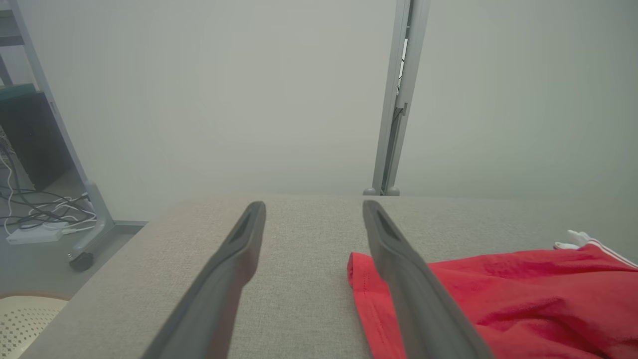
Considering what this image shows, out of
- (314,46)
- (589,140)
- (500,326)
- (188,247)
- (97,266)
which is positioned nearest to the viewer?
(500,326)

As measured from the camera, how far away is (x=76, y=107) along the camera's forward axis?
0.69m

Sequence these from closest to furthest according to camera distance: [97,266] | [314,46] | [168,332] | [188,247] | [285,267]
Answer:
[168,332] < [285,267] < [188,247] < [314,46] < [97,266]

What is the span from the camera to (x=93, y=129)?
72.6cm

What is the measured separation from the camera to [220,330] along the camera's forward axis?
0.199ft

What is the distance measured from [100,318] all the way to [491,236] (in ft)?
1.72

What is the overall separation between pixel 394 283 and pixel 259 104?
2.252 feet

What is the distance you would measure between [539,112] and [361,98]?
1.648 feet

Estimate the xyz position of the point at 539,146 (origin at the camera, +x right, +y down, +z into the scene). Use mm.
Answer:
(657, -133, 703)

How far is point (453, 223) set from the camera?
15.85 inches

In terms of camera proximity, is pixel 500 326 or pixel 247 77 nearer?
pixel 500 326

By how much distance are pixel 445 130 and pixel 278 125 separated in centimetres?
48.4

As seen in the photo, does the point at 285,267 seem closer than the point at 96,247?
Yes

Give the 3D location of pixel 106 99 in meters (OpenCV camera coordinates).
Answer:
(-0.611, -0.264, 0.680)

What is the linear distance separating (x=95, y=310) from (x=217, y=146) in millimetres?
551

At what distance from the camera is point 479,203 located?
18.78 inches

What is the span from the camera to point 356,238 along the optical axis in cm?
36.5

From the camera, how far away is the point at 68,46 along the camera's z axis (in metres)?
0.61

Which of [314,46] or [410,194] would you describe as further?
[410,194]

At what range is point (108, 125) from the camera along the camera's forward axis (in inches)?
28.33

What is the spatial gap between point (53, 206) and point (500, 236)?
166.4 centimetres

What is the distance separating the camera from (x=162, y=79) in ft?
2.14

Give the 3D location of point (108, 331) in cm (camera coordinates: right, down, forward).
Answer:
(-21.8, 14.6, 24.2)
